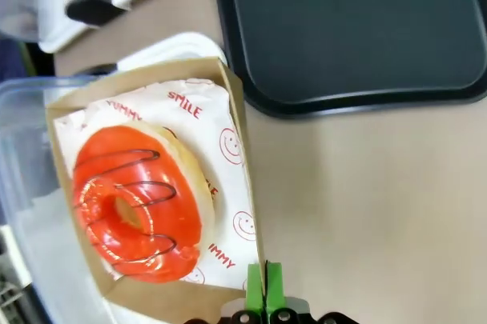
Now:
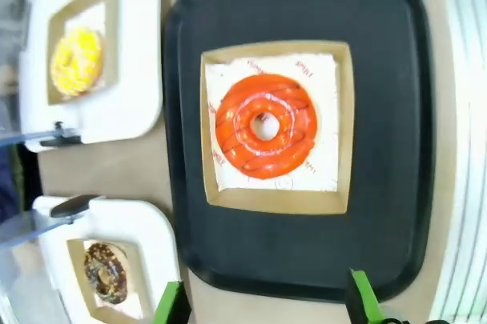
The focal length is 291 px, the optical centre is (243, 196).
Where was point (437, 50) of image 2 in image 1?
out of view
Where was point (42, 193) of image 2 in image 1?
hidden
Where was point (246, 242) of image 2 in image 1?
[312, 52]
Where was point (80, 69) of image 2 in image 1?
out of view
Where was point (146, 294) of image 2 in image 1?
hidden
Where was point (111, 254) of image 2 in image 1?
hidden
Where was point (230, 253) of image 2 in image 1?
[295, 71]
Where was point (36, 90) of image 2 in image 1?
out of view
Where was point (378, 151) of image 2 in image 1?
out of view
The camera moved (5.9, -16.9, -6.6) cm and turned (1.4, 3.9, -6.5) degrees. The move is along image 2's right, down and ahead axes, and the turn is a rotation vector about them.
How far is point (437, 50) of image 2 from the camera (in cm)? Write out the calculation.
In image 1: out of view, so can't triangulate
Depth by eye ≈ 19.7 cm
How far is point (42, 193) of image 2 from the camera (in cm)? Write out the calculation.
In image 1: hidden, so can't triangulate
Depth by eye ≈ 44.1 cm
